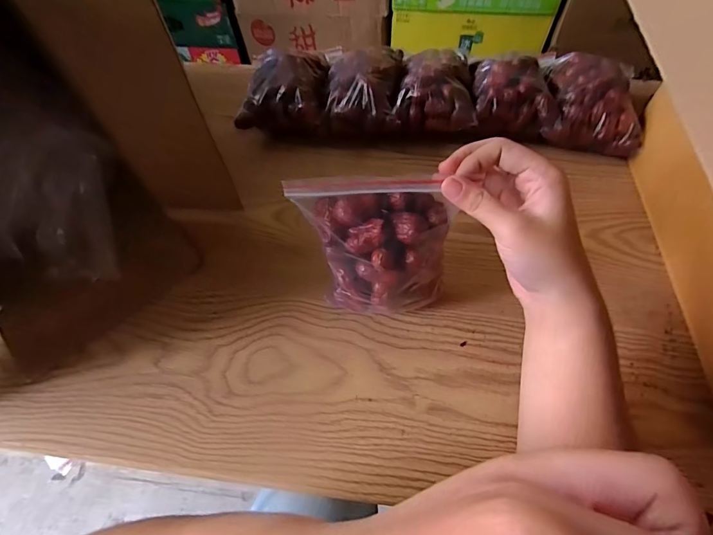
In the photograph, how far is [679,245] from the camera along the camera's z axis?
0.401 meters

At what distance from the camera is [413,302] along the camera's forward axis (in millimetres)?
347

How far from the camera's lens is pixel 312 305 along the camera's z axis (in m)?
0.401

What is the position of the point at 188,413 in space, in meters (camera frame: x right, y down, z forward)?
(-0.152, 0.132, 0.345)

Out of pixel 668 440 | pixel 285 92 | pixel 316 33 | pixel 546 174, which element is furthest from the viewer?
pixel 316 33

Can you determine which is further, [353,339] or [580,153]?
[580,153]

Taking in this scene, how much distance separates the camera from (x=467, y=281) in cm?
41.1

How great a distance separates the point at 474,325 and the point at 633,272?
0.185m

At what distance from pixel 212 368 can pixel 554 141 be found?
48.6 centimetres

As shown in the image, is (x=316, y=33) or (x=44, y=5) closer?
(x=44, y=5)

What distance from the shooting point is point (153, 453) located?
1.081 ft

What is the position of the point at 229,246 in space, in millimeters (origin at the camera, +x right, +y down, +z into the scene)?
(-146, -24, 437)

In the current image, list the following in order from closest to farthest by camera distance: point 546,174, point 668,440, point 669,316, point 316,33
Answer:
point 546,174
point 668,440
point 669,316
point 316,33

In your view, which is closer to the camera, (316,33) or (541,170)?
(541,170)

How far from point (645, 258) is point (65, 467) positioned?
1.346 meters

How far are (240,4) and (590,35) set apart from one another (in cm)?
89.7

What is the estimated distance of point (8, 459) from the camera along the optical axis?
3.293 feet

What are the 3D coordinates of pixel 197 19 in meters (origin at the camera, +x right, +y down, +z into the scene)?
(-0.456, -0.707, 1.088)

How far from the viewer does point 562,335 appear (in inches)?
10.07

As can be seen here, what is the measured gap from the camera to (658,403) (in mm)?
337

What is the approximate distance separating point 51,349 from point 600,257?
57.9cm

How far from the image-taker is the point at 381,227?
27.4cm

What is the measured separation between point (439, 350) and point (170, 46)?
343 mm
